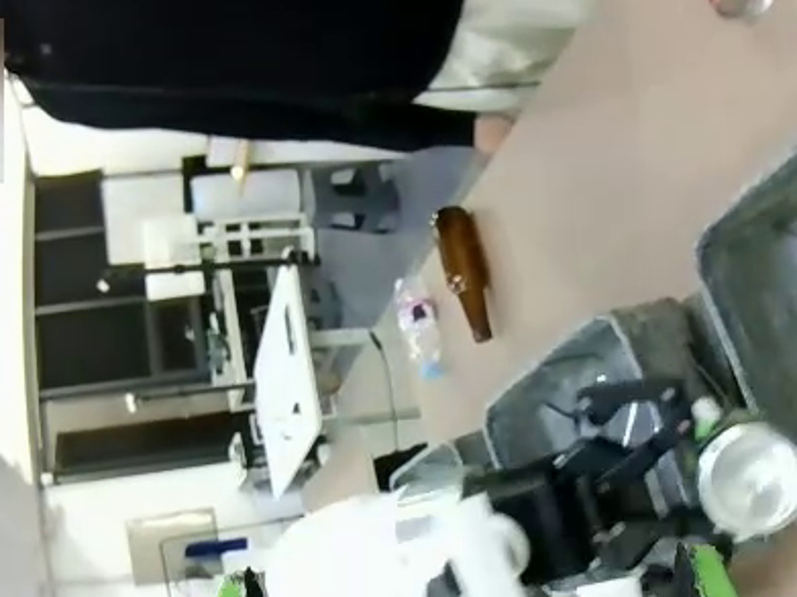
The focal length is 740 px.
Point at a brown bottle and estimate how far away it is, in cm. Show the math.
Position in the image: (453, 223)
Edge pixels: (449, 206), (483, 341)
Size in the image = sqrt((483 - 449)^2 + (341 - 206)^2) = 139 px
Real size: about 19.1 cm
Depth = focal length * real size / size in the image = 740 * 19.1 / 139 = 101.7 cm
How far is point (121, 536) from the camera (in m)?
5.573
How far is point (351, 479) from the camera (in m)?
2.297
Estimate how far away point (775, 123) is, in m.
0.498
